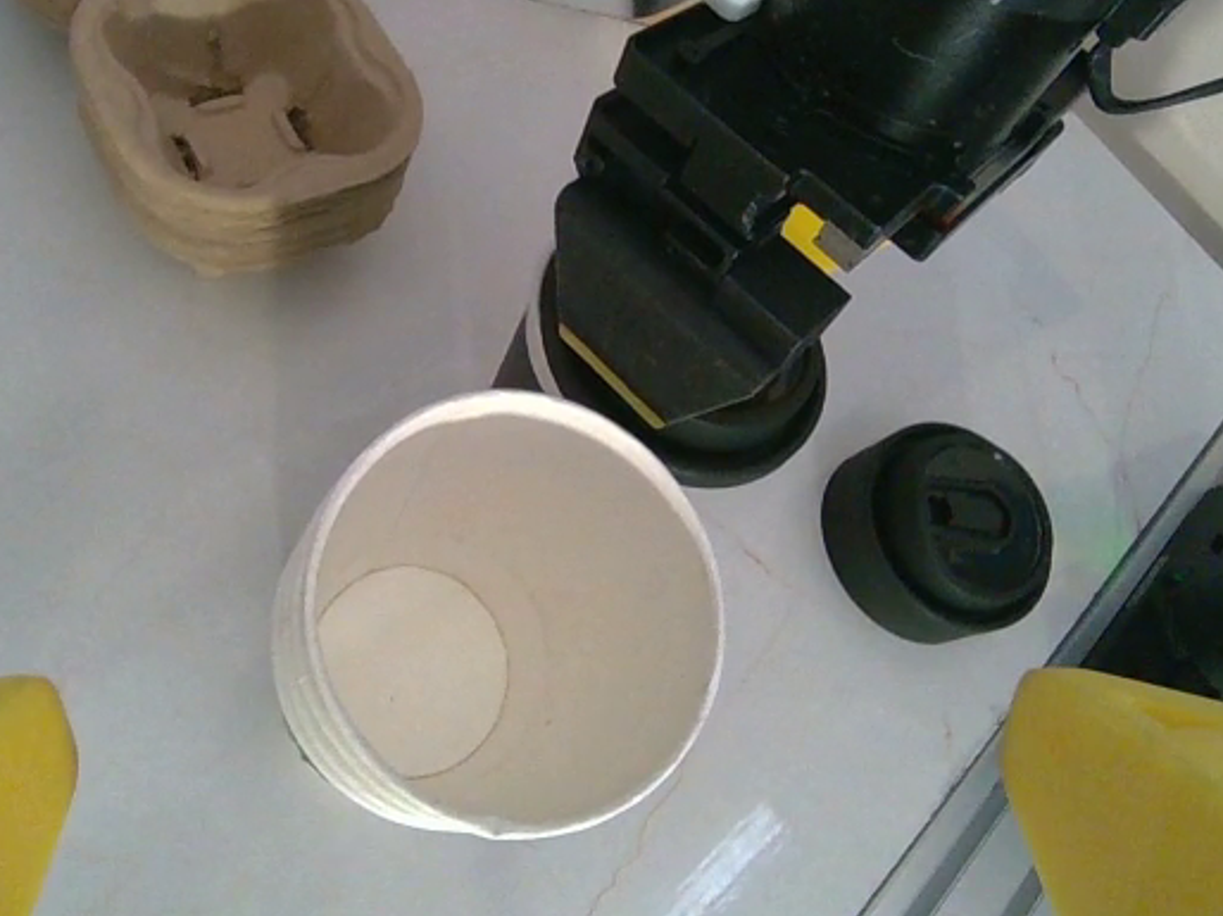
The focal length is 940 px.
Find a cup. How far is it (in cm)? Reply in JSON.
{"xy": [405, 648], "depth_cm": 32.6}
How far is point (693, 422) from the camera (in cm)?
25.5
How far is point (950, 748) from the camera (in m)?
0.382
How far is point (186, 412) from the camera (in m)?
0.340
